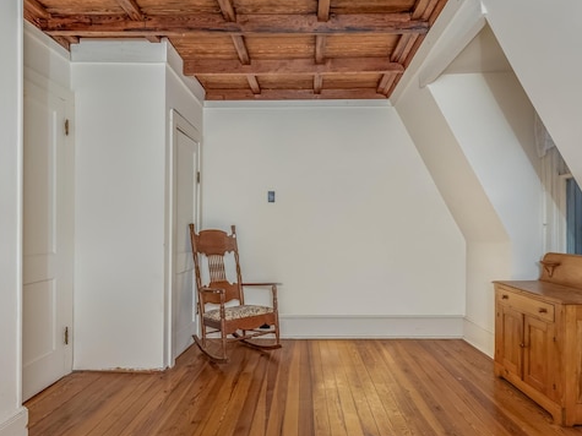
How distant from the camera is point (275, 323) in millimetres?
3399

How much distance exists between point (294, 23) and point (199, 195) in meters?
1.80

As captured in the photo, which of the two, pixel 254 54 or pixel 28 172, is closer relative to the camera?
pixel 28 172

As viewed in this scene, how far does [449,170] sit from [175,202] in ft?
7.56

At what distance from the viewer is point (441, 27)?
2.45 metres

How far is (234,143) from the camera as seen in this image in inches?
157

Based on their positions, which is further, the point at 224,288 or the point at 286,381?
the point at 224,288

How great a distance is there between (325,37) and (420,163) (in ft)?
5.32

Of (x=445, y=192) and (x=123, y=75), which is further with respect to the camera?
(x=445, y=192)

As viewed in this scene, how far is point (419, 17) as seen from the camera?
2.62 metres

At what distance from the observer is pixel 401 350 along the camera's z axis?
339 cm

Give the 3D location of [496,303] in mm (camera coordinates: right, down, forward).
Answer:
(1463, 607, 2846)

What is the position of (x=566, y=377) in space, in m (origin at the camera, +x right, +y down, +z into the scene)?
(1.43, 0.83, 2.06)

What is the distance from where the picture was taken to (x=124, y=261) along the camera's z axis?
295cm

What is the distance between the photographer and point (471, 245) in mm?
3787

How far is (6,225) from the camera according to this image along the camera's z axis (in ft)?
5.94

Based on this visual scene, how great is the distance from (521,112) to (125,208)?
308 cm

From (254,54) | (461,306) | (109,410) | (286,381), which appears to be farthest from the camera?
(461,306)

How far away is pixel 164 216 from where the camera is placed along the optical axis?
2.98 meters

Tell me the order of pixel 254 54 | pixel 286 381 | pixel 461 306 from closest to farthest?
1. pixel 286 381
2. pixel 254 54
3. pixel 461 306

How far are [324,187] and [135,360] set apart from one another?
221 cm

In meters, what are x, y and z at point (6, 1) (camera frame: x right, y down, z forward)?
(-1.25, -0.95, 1.85)

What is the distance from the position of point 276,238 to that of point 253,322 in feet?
3.13
